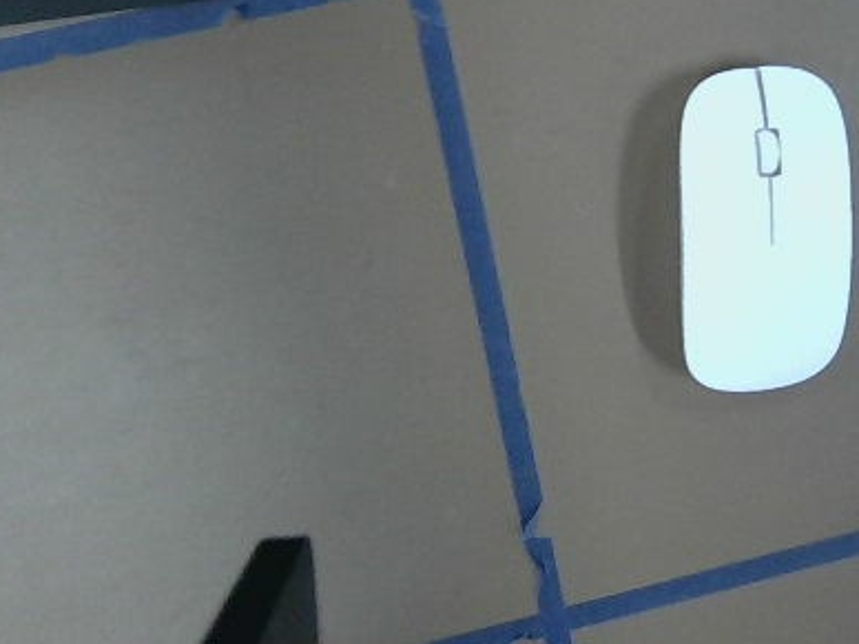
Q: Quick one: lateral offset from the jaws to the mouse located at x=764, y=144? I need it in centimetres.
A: 5.9 centimetres to the right.
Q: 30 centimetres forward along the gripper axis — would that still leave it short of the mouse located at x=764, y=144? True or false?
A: false
